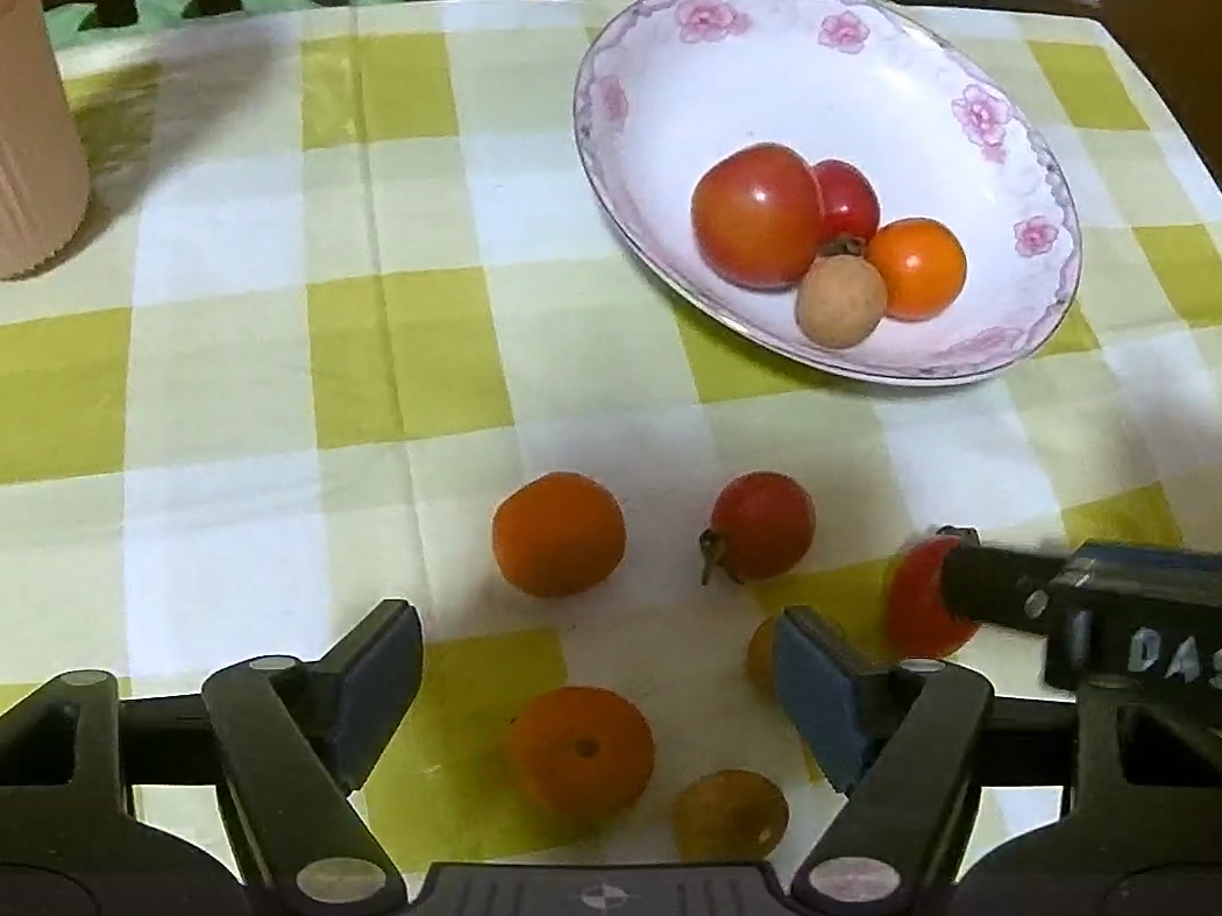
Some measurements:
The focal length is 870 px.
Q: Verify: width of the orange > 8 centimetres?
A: no
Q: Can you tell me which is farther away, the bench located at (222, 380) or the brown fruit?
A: the bench
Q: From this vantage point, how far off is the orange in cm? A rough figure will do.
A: 18 centimetres
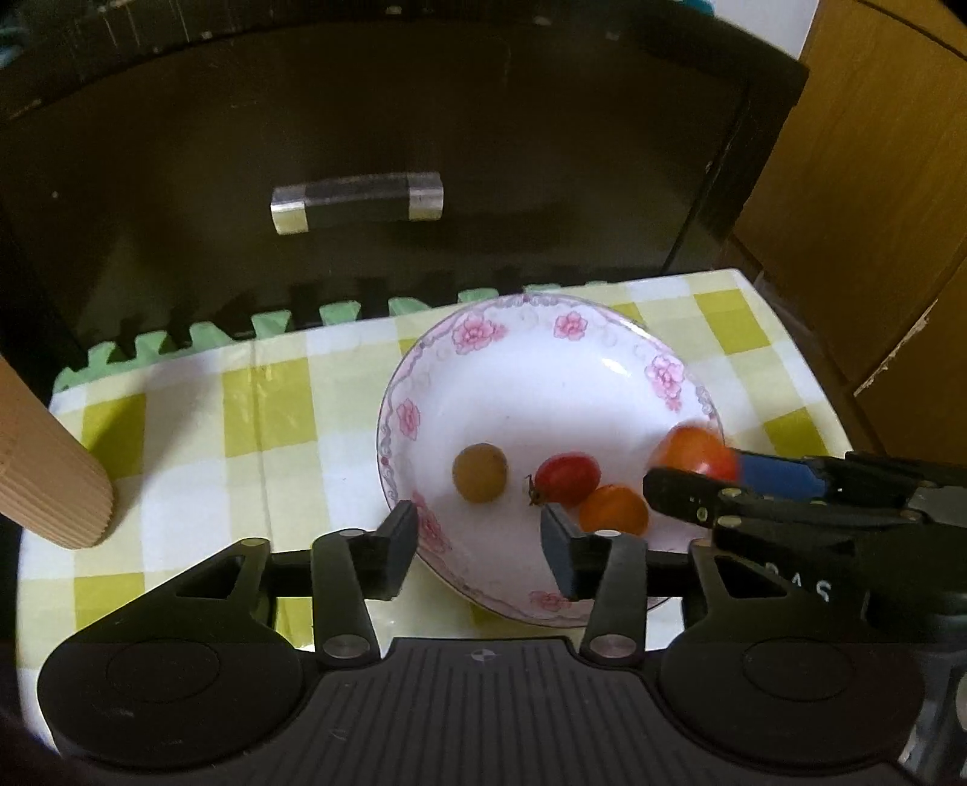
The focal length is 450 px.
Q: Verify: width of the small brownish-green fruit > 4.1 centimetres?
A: no
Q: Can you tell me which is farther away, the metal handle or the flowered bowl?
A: the flowered bowl
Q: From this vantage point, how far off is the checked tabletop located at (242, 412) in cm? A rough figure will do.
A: 23 centimetres
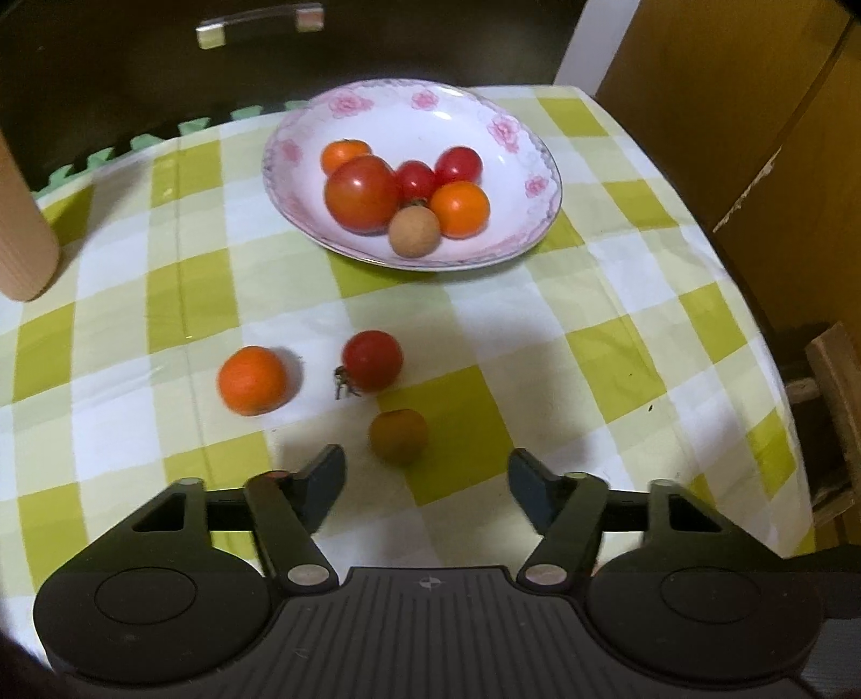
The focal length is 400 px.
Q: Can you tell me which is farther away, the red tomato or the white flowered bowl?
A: the white flowered bowl
